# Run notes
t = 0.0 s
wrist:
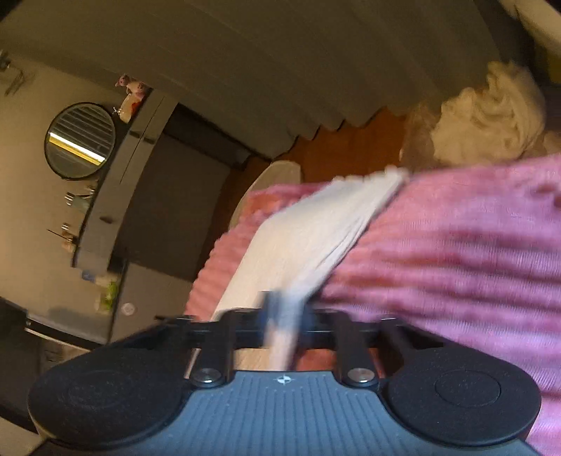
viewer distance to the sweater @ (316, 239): 162 mm
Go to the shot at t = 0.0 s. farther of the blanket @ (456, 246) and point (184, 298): point (184, 298)
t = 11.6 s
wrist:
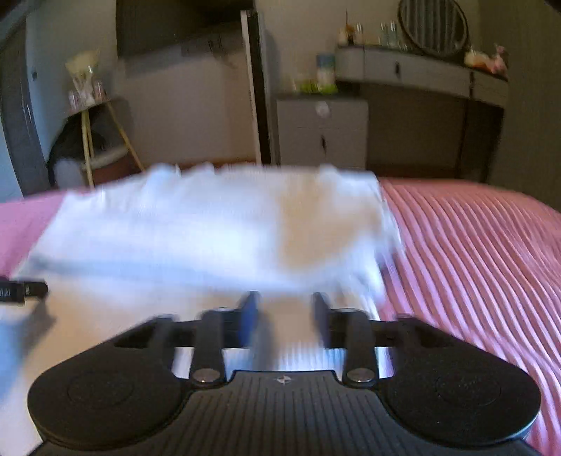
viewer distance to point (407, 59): 818 mm
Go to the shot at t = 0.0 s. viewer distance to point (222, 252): 267 mm
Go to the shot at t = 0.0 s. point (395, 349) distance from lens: 68 mm
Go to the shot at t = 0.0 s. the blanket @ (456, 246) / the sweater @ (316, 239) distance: 84 mm
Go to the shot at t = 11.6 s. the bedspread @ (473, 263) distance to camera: 174 mm
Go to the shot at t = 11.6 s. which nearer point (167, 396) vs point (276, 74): point (167, 396)
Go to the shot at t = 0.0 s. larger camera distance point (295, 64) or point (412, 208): point (295, 64)
